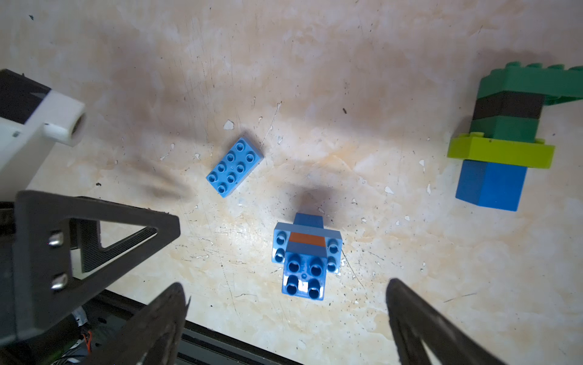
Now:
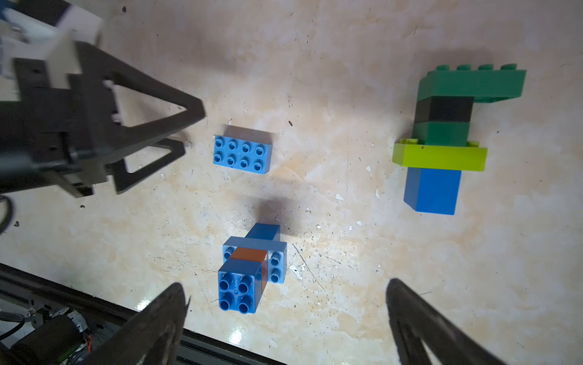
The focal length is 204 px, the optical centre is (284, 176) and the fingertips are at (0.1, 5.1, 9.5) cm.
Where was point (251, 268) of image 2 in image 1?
[318, 251]
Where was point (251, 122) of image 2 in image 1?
[303, 106]
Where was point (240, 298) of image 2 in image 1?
[309, 282]
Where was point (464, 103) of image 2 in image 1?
[534, 100]
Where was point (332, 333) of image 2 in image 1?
[368, 335]
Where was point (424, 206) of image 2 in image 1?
[487, 201]
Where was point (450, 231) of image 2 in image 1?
[500, 231]
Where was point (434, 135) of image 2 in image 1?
[502, 129]
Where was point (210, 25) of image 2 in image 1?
[269, 3]
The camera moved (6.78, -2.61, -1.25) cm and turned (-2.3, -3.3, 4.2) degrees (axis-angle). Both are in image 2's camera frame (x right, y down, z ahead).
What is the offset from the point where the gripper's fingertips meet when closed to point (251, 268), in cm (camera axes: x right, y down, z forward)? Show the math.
Match in image 1: (318, 251)
Lens distortion: small
Without the rotation = (318, 251) rotated by (2.3, 3.3, -4.2) degrees = (335, 240)
Disparity in x = 335 − 251 = 84 px
Pixels from centre = 335 − 284 = 51 px
Depth = (focal length × move right − pixels from centre × move ahead) / disparity = (204 × 6.78 − 51 × (-1.25)) / 84 = (1383.12 − (-63.75)) / 84 = 1446.87 / 84 = 17.2 cm
Right of the camera ≈ -2.8 cm
Down from the camera ≈ 7.2 cm
Offset = (right, down, depth) − fingertips = (-2.8, 7.2, 17.2) − (0.1, 5.1, 9.5) = (-2.9, 2.1, 7.7) cm
Would closing now pinch that exact spot? no
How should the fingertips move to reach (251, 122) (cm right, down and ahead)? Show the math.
Match in image 1: (303, 106)
Lens distortion: small
Without the rotation = (303, 106) rotated by (2.3, 3.3, -4.2) degrees = (310, 95)
Disparity in x = 310 − 251 = 59 px
Pixels from centre = 310 − 284 = 26 px
Depth = (focal length × move right − pixels from centre × move ahead) / disparity = (204 × 6.78 − 26 × (-1.25)) / 59 = (1383.12 − (-32.5)) / 59 = 1415.62 / 59 = 24.0 cm
Right of the camera ≈ -3.9 cm
Down from the camera ≈ -5.8 cm
Offset = (right, down, depth) − fingertips = (-3.9, -5.8, 24.0) − (0.1, 5.1, 9.5) = (-4.0, -10.9, 14.5) cm
Would closing now pinch that exact spot? no
